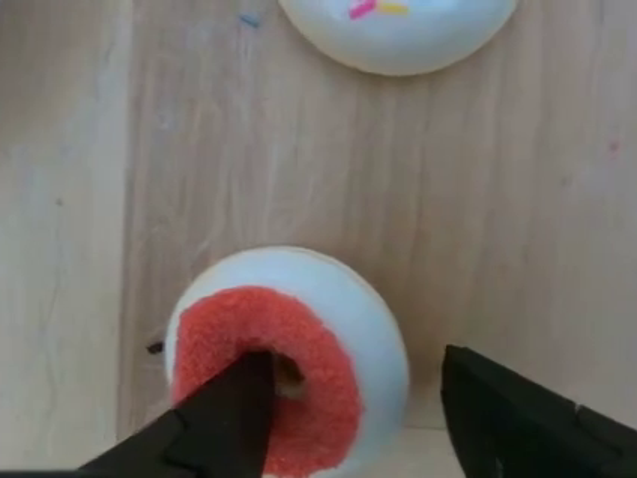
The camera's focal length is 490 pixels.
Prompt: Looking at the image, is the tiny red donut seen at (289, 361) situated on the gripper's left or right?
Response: left

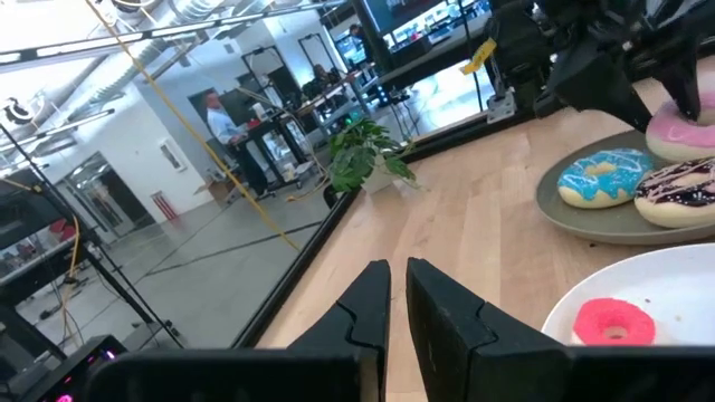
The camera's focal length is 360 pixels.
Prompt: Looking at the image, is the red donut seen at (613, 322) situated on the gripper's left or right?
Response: right

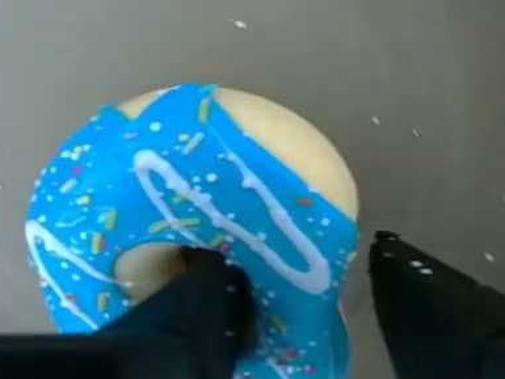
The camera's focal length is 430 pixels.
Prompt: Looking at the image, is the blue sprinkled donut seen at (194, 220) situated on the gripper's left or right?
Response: left

